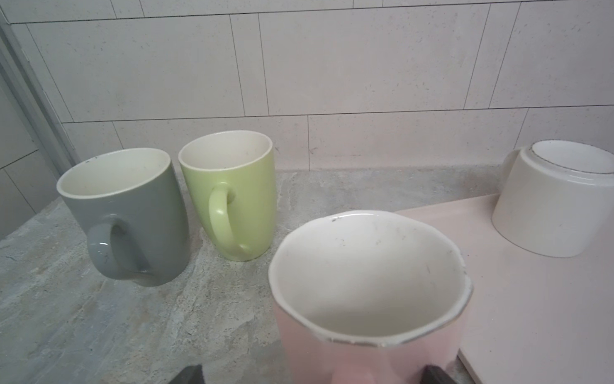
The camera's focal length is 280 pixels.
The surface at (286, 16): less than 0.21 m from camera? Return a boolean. false
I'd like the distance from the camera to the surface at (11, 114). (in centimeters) Depth: 39.3 cm.
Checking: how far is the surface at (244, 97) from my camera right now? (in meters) 0.432 m from the camera.
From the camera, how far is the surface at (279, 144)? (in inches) I'd say 18.1 in.
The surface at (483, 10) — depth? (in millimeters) 372 mm from the camera.
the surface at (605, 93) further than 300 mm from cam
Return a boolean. true
